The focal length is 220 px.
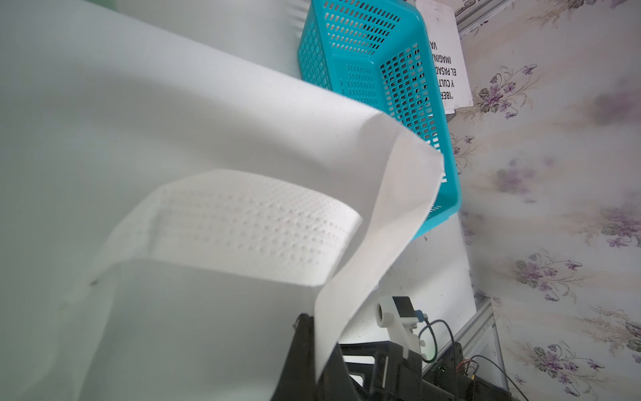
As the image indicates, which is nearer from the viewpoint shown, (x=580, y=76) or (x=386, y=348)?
(x=386, y=348)

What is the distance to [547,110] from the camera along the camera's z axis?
52.8 cm

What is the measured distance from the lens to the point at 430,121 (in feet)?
1.39

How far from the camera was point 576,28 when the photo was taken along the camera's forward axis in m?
0.47

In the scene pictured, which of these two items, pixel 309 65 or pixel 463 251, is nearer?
pixel 309 65

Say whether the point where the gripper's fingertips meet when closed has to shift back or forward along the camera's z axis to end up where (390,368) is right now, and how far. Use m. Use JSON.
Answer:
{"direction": "forward", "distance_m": 0.127}

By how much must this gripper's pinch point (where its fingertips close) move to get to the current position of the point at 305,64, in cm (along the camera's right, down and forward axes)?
(-1.6, -24.1, 25.1)

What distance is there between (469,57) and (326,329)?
2.666 feet

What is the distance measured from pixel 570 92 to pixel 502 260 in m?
0.41

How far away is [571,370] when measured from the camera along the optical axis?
562 millimetres

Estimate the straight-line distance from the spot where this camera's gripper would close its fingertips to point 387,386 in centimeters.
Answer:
18.0

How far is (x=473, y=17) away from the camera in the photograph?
59.4 cm

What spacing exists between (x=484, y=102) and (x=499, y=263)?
43.0 centimetres

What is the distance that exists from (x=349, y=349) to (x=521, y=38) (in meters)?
0.75

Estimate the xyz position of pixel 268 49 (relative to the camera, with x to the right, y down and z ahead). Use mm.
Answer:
(-74, -214, 348)

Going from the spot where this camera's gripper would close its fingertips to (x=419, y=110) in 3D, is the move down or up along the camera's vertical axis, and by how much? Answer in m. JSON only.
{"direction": "up", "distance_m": 0.208}

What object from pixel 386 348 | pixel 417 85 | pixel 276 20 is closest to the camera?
pixel 386 348

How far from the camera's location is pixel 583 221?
0.51 meters

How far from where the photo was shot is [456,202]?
391mm

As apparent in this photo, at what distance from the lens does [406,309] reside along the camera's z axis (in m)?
0.29

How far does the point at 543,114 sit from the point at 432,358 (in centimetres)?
59.1

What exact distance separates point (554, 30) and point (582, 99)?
6.18 inches

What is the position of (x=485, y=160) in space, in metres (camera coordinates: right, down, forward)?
(0.482, -0.099, 0.639)

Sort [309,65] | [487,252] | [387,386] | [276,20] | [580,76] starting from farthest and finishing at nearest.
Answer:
[487,252], [580,76], [276,20], [309,65], [387,386]

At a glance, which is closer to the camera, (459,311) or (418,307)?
(418,307)

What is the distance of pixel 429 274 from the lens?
51.7cm

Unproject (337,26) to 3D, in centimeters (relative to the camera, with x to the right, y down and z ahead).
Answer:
(3.3, -26.0, 36.5)
